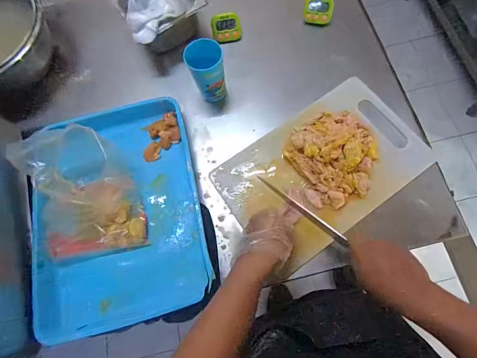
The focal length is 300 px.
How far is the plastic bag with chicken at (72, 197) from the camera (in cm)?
54.8
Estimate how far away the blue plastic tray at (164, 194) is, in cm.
56.1
